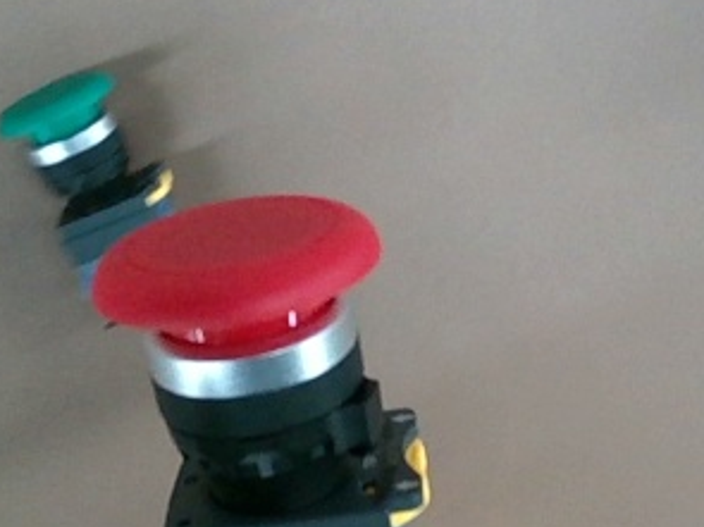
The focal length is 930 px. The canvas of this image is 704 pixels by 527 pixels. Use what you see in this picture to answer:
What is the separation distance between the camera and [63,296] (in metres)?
0.34

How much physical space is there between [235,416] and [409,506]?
28mm

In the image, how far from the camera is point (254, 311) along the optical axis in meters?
0.12

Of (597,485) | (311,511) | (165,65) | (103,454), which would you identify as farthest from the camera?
(597,485)

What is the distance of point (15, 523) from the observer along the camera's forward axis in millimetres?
375

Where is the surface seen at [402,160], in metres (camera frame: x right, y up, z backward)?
(0.018, 0.037, -0.332)

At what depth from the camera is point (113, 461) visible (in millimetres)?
369

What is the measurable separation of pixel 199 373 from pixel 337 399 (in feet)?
0.06

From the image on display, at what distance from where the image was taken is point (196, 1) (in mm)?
305

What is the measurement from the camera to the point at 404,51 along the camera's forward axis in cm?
31.8

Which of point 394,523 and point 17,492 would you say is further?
point 17,492

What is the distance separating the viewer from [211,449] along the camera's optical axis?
0.412ft

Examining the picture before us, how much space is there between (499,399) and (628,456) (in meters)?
0.07

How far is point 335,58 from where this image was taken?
31.7 centimetres

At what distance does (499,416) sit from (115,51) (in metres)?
0.20

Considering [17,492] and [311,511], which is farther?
[17,492]

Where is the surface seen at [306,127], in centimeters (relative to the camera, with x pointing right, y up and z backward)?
(-1.6, 4.7, -32.5)

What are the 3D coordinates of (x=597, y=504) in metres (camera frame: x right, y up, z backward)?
(0.108, -0.106, -0.400)

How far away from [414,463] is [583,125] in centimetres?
22.1

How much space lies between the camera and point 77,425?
361 millimetres

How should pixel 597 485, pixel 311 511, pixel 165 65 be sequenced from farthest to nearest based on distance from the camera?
pixel 597 485 > pixel 165 65 > pixel 311 511

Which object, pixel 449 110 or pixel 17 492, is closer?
pixel 449 110

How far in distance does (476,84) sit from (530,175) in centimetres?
4.0
